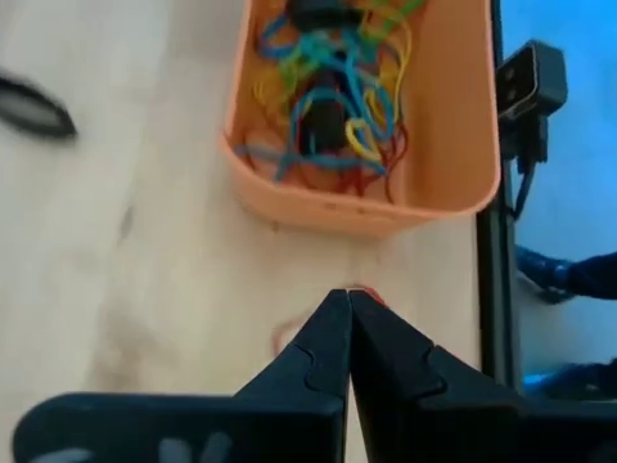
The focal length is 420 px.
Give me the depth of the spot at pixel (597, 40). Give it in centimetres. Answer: 164 cm
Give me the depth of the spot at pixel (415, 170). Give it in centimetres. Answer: 29 cm
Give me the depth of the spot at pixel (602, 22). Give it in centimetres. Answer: 168 cm
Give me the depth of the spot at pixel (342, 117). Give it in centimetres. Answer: 24 cm
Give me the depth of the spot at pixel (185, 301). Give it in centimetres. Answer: 24 cm
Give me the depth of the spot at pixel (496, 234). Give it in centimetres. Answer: 30 cm
